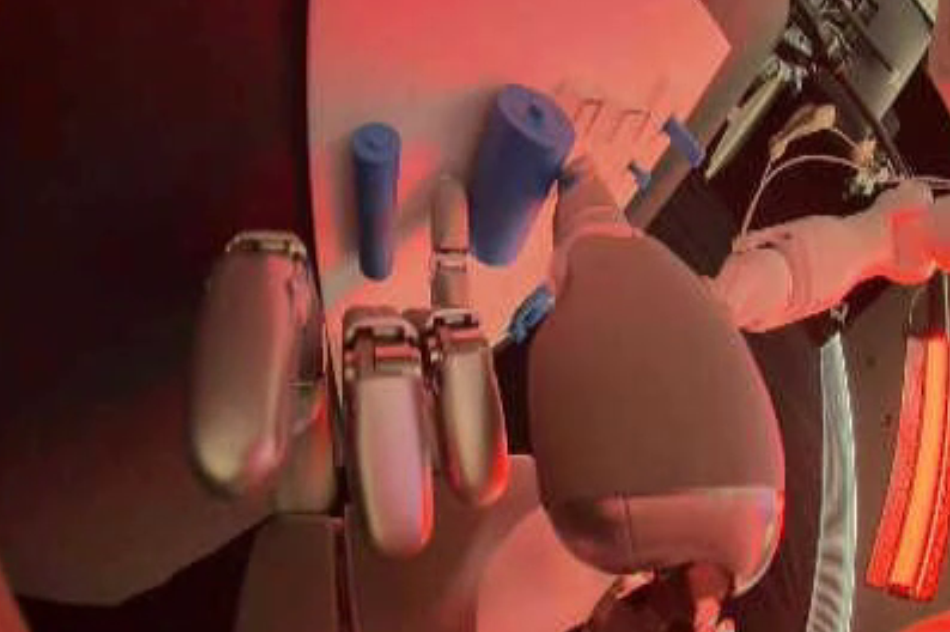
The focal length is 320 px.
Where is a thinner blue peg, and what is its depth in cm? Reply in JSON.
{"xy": [374, 197], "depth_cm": 9.1}
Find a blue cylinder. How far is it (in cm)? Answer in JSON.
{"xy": [518, 171], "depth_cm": 11.6}
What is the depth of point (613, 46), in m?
0.142
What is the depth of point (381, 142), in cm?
8.5
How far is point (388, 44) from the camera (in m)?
0.076
